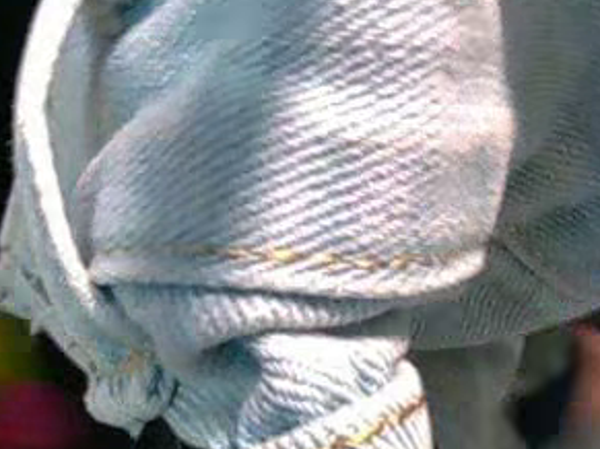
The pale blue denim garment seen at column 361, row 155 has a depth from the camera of 6.2 cm.
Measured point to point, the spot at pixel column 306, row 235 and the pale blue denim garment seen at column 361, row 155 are 0.7 cm apart.
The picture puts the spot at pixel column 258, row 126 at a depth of 6.3 cm.
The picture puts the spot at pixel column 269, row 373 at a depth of 6.4 cm.
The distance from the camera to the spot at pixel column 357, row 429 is 6.3 cm.
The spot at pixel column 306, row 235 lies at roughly 6.3 cm from the camera.
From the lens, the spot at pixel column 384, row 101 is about 6.2 cm away.
